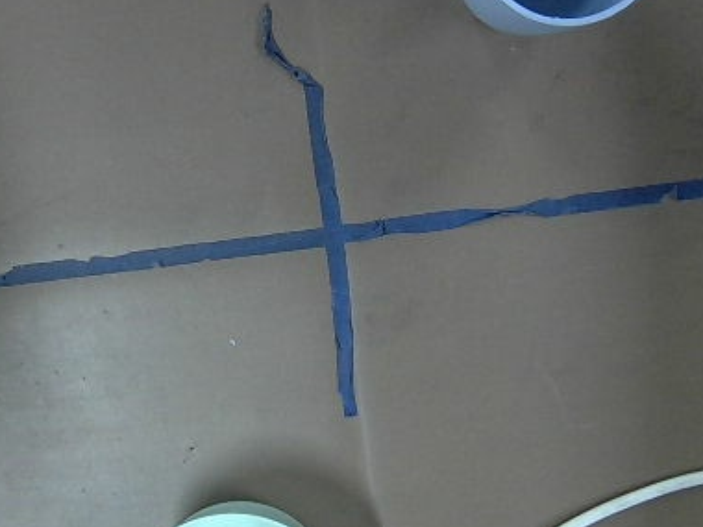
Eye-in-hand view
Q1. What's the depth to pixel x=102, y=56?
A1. 43.9cm

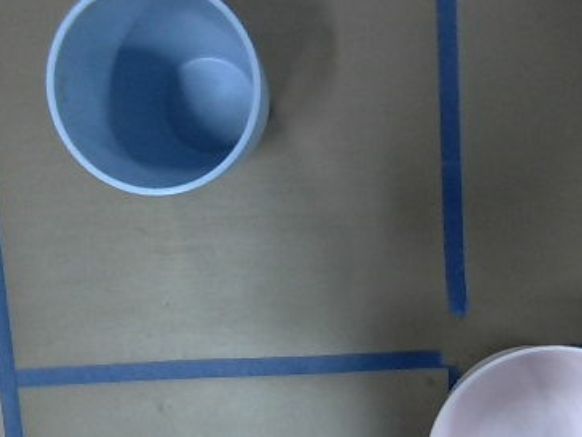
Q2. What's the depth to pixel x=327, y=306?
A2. 38.5cm

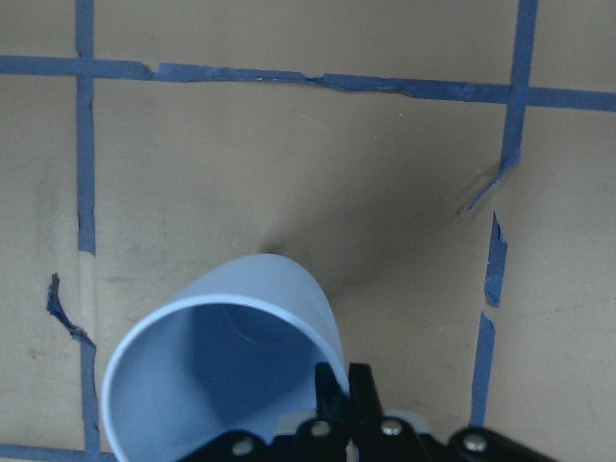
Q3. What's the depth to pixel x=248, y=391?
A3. 20.6cm

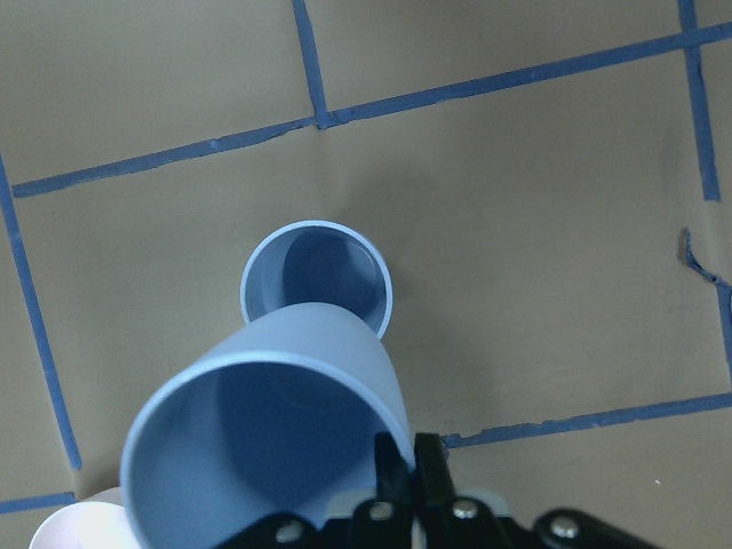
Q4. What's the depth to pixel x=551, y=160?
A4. 33.2cm

